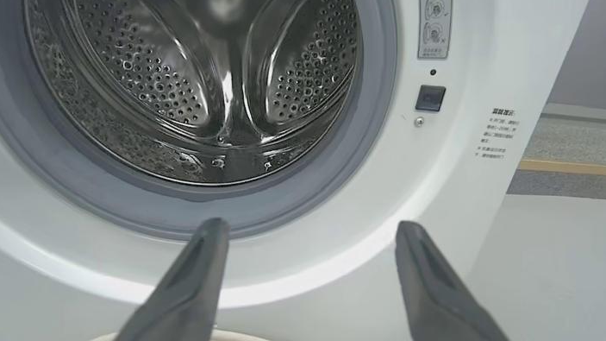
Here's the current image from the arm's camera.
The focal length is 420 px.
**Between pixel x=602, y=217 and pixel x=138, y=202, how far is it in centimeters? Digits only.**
124.7

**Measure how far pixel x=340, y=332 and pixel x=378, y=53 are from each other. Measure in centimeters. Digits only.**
31.9

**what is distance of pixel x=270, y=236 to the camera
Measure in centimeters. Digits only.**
43.3

